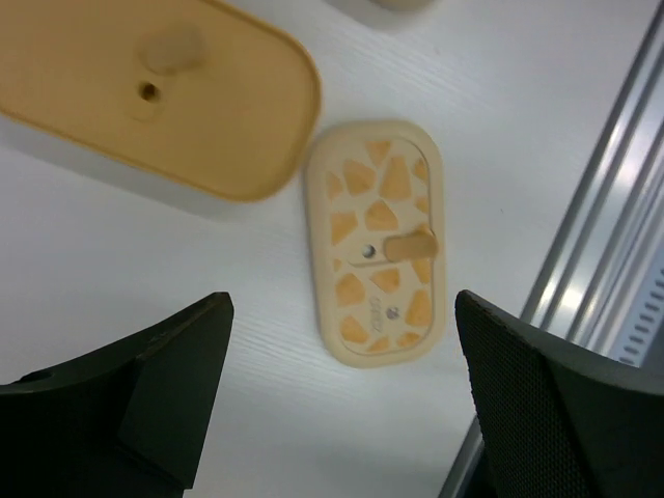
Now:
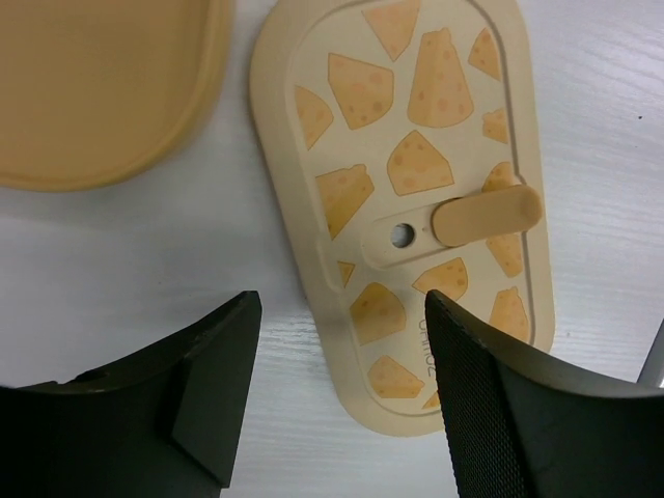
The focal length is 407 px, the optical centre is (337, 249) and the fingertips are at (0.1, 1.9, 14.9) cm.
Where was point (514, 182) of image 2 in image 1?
[429, 233]
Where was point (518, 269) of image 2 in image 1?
[427, 280]
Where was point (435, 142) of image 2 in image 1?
[390, 207]
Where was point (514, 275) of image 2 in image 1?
[425, 283]
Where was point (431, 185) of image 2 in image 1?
[386, 228]
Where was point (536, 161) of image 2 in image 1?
[442, 224]
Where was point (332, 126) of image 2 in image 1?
[342, 192]
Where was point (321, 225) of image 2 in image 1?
[328, 239]
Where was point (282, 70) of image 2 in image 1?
[323, 163]
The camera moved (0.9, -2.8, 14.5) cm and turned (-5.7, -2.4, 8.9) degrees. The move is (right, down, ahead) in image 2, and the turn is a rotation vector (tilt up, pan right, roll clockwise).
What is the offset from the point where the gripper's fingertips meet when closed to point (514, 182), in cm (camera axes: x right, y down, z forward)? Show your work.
Match in image 1: (429, 233)
Lens distortion: small
Without the rotation = (429, 233) rotated by (5.7, 2.4, -8.9) degrees = (441, 176)
Parallax in x = 441 − 514 = -73 px
Pixels from centre = 441 − 337 = 104 px
Depth = (focal length × move right − pixels from centre × move ahead) ÷ parallax = (407 × 0.9 − 104 × 14.5) ÷ (-73) = (366.3 − 1508) ÷ (-73) = -1141.7 ÷ (-73) = 15.6 cm
Right of the camera = (x − centre x) × depth ÷ focal length = (514 − 337) × 15.6 ÷ 407 = 6.8 cm
Down from the camera = (y − centre y) × depth ÷ focal length = (182 − 249) × 15.6 ÷ 407 = -2.6 cm
From the fingertips = (right, down, depth) − fingertips = (6.8, -2.6, 15.6) − (0.1, 1.9, 14.9) = (6.7, -4.5, 0.7) cm
Between the fingers? no
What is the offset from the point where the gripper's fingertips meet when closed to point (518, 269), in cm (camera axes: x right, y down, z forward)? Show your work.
Match in image 1: (427, 280)
Lens distortion: small
Without the rotation = (427, 280) rotated by (5.7, 2.4, -8.9) degrees = (446, 224)
Parallax in x = 446 − 518 = -72 px
Pixels from centre = 446 − 337 = 109 px
Depth = (focal length × move right − pixels from centre × move ahead) ÷ parallax = (407 × 0.9 − 109 × 14.5) ÷ (-72) = (366.3 − 1580.5) ÷ (-72) = -1214.2 ÷ (-72) = 16.9 cm
Right of the camera = (x − centre x) × depth ÷ focal length = (518 − 337) × 16.9 ÷ 407 = 7.5 cm
Down from the camera = (y − centre y) × depth ÷ focal length = (269 − 249) × 16.9 ÷ 407 = 0.8 cm
From the fingertips = (right, down, depth) − fingertips = (7.5, 0.8, 16.9) − (0.1, 1.9, 14.9) = (7.4, -1.1, 2.0) cm
Between the fingers? no
